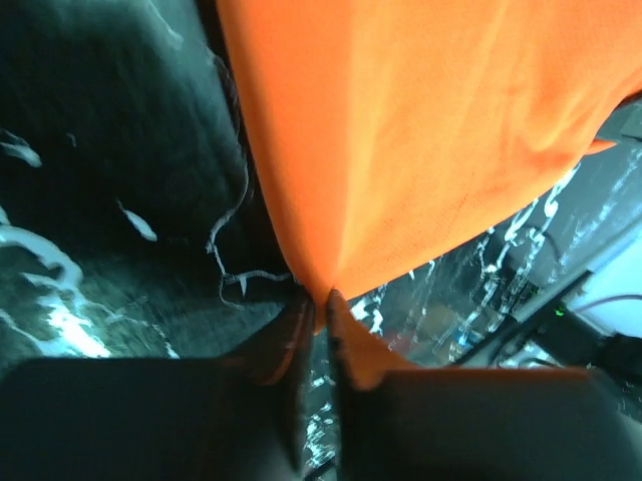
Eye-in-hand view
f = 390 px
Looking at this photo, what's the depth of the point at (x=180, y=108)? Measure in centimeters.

8.1 centimeters

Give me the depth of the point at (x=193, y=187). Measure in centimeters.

9.4 centimeters

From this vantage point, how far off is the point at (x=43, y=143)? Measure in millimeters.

70 millimeters

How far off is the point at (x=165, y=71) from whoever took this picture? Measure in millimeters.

75 millimeters

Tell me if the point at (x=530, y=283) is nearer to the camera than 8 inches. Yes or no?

no

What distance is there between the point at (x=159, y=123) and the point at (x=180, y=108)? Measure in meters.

0.005 meters

